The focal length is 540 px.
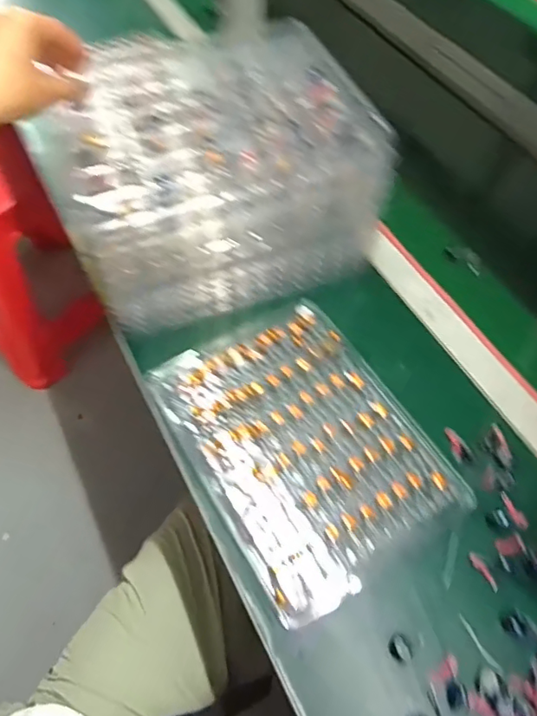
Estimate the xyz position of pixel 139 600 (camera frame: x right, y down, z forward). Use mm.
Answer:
(-151, 282, 633)

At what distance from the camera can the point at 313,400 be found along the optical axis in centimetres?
52.9

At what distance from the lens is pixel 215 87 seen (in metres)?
0.581

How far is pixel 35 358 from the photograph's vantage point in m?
1.346

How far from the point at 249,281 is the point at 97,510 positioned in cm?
93.9

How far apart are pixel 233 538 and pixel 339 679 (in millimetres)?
132

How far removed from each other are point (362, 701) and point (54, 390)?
114.6 centimetres

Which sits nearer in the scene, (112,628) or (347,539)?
(347,539)

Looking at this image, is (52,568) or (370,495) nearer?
(370,495)

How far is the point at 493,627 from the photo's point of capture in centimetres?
42.8

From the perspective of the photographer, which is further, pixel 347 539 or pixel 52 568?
pixel 52 568

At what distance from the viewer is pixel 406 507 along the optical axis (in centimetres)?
46.9

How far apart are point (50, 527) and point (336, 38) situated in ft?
4.343

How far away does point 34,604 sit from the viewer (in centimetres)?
118.3

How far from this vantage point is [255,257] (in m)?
0.562

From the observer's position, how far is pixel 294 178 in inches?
19.85

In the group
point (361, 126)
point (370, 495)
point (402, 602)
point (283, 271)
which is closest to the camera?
point (402, 602)

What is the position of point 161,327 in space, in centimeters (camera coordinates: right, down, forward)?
(-11.5, -3.3, 58.4)

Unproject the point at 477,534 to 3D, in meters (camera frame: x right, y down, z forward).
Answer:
(0.178, 0.150, 0.464)

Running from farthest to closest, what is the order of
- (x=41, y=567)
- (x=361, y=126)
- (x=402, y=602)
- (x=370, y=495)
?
(x=41, y=567)
(x=361, y=126)
(x=370, y=495)
(x=402, y=602)

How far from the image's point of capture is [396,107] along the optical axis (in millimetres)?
1318

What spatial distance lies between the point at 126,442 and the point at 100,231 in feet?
3.138

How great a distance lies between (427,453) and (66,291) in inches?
42.32
